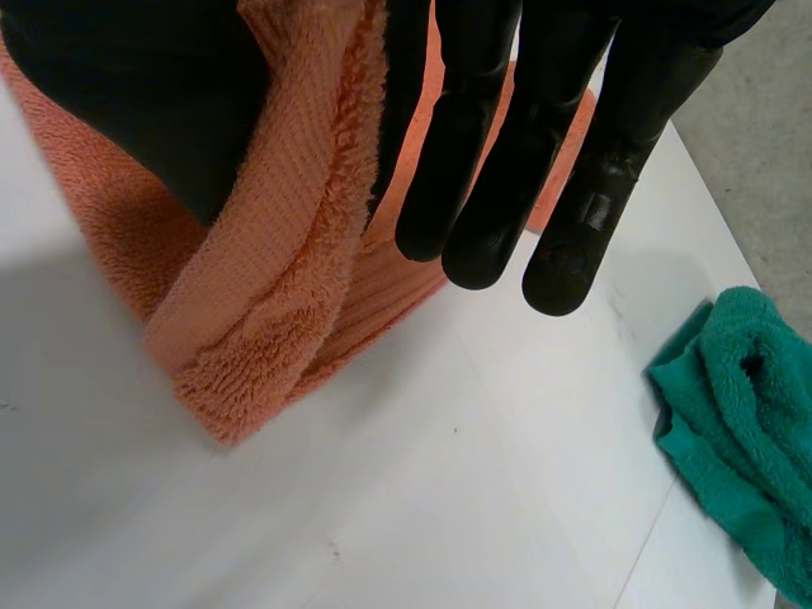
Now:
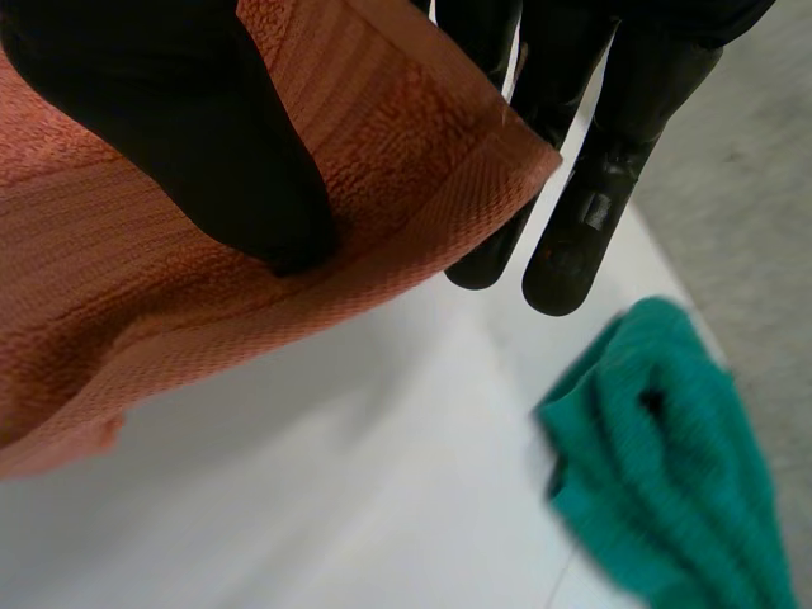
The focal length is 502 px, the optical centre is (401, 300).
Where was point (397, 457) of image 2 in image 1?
[557, 392]
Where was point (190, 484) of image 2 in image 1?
[446, 390]
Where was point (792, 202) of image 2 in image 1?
out of view
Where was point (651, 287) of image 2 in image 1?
[732, 279]
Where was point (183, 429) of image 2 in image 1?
[438, 355]
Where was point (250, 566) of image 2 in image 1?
[482, 447]
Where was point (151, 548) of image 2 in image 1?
[432, 426]
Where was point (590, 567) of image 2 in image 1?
[686, 495]
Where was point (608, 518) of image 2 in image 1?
[707, 454]
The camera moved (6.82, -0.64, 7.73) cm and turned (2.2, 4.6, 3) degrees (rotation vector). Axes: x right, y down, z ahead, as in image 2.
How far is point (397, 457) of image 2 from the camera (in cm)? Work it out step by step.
Match in image 1: (557, 392)
Lens distortion: small
With the camera's turn undone = (557, 392) rotated by (-2.2, -4.6, -3) degrees = (520, 403)
Parallax in x = 520 - 397 = 123 px
Pixels from centre = 520 - 401 = 119 px
Depth = (focal length * move right - pixels from centre * move ahead) / parallax = (502 * 6.82 - 119 * 7.73) / 123 = (3423.64 - 919.87) / 123 = 2503.77 / 123 = 20.4 cm
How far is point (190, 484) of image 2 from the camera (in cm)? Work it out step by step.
Match in image 1: (446, 390)
Lens distortion: small
With the camera's turn undone = (446, 390) rotated by (-2.2, -4.6, -3) degrees = (411, 408)
Parallax in x = 411 - 190 = 221 px
Pixels from centre = 411 - 401 = 10 px
Depth = (focal length * move right - pixels from centre * move ahead) / parallax = (502 * 6.82 - 10 * 7.73) / 221 = (3423.64 - 77.3) / 221 = 3346.34 / 221 = 15.1 cm
